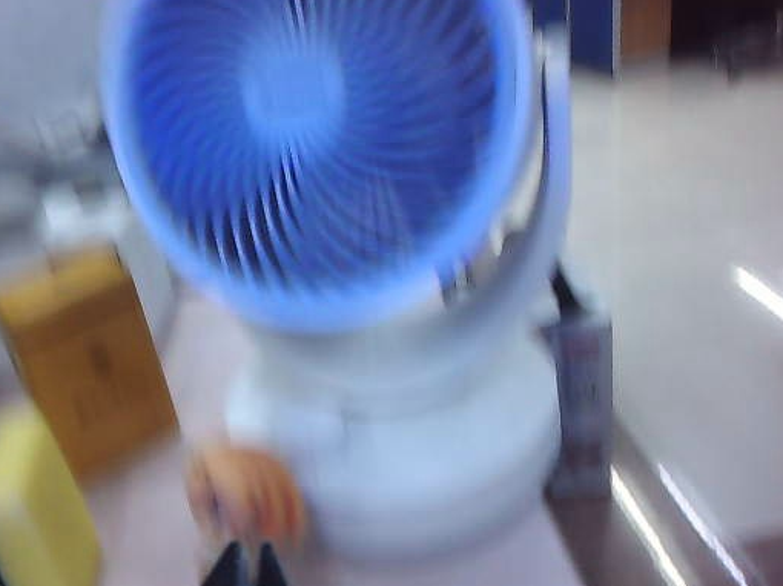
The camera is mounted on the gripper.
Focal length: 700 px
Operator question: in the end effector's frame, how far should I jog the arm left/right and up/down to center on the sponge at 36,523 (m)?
left by 0.13m; down by 0.20m
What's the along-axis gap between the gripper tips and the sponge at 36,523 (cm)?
16cm
